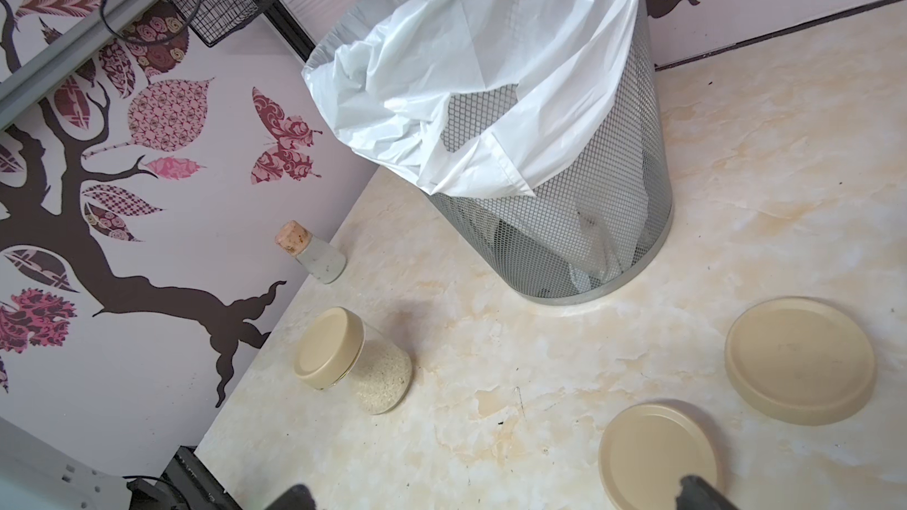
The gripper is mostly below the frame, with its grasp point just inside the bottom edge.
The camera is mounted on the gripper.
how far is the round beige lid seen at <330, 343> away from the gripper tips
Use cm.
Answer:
34.2
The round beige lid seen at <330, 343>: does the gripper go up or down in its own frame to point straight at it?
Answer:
down
